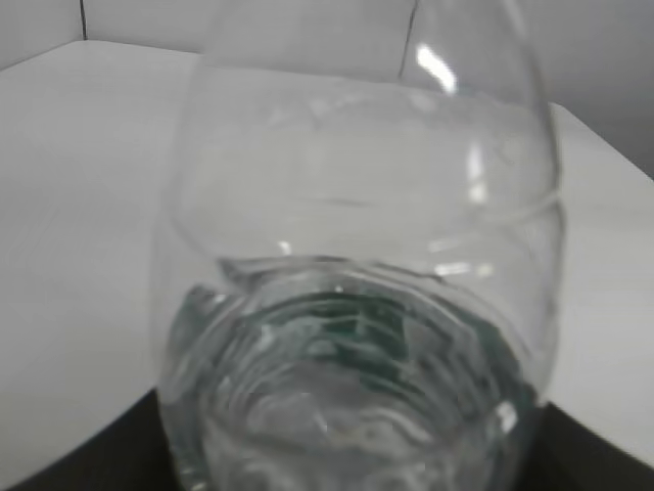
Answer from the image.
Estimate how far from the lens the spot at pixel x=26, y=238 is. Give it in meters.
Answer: 0.270 meters
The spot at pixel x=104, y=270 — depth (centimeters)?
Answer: 25.5 centimeters
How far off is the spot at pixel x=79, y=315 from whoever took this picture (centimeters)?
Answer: 22.4 centimeters
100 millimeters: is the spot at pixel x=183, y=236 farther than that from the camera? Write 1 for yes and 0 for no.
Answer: 1
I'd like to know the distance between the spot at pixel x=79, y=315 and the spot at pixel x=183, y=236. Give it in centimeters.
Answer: 8.1 centimeters
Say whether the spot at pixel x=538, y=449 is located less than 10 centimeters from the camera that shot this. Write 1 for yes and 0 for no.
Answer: 1
